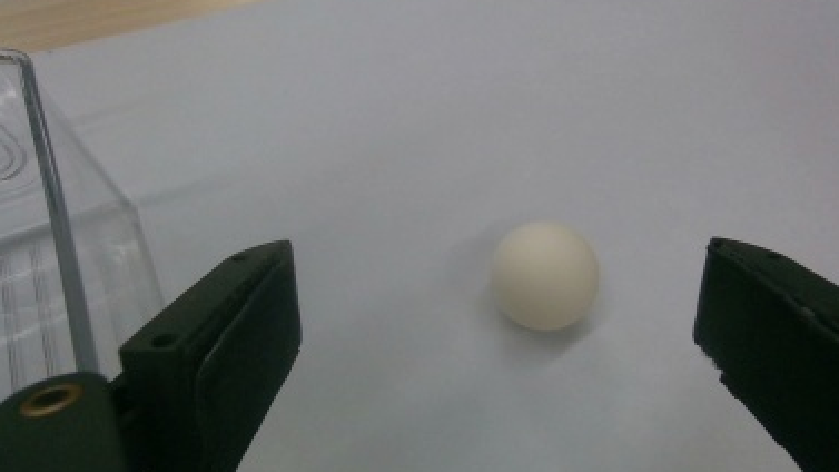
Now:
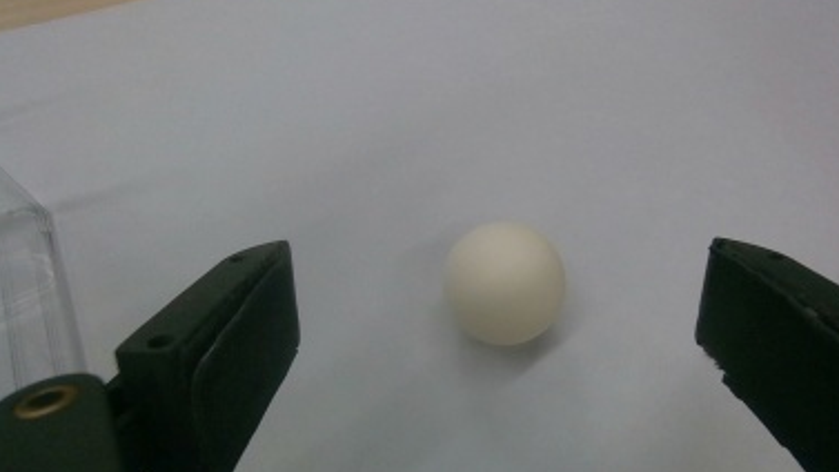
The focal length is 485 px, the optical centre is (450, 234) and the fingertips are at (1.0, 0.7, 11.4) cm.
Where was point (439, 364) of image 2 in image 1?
[482, 349]
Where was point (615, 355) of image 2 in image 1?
[639, 345]
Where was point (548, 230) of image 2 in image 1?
[582, 230]
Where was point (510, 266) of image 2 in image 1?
[548, 262]
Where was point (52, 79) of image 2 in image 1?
[132, 85]
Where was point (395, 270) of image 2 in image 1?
[441, 265]
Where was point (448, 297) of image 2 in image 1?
[492, 289]
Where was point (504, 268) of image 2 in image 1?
[543, 264]
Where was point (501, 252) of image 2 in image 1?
[541, 249]
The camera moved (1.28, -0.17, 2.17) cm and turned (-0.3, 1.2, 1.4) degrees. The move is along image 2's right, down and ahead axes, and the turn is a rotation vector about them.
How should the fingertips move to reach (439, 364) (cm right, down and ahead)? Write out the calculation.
In image 1: (482, 349)
Lens distortion: small
With the camera's turn undone = (482, 349) rotated by (0.3, -1.2, -1.4) degrees = (475, 345)
Disparity in x = 475 − 439 = 36 px
Pixels from centre = 475 − 450 = 25 px
Depth = (focal length × move right − pixels from centre × move ahead) / disparity = (485 × 1.28 − 25 × 2.17) / 36 = (620.8 − 54.25) / 36 = 566.55 / 36 = 15.7 cm
Right of the camera = (x − centre x) × depth / focal length = (439 − 450) × 15.7 / 485 = -0.4 cm
Down from the camera = (y − centre y) × depth / focal length = (364 − 234) × 15.7 / 485 = 4.2 cm
From the fingertips = (right, down, depth) − fingertips = (-0.4, 4.2, 15.7) − (1.0, 0.7, 11.4) = (-1.4, 3.5, 4.3) cm
Between the fingers? no
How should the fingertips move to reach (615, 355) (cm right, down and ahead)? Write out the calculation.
In image 1: (639, 345)
Lens distortion: small
With the camera's turn undone = (639, 345) rotated by (0.3, -1.2, -1.4) degrees = (630, 337)
Disparity in y = 337 − 355 = -18 px
Pixels from centre = 337 − 234 = 103 px
Depth = (focal length × move down − pixels from centre × move ahead) / disparity = (485 × (-0.17) − 103 × 2.17) / (-18) = (-82.45 − 223.51) / (-18) = -305.96 / (-18) = 17.0 cm
Right of the camera = (x − centre x) × depth / focal length = (615 − 450) × 17.0 / 485 = 5.8 cm
Down from the camera = (y − centre y) × depth / focal length = (355 − 234) × 17.0 / 485 = 4.2 cm
From the fingertips = (right, down, depth) − fingertips = (5.8, 4.2, 17.0) − (1.0, 0.7, 11.4) = (4.8, 3.5, 5.6) cm
Between the fingers? no
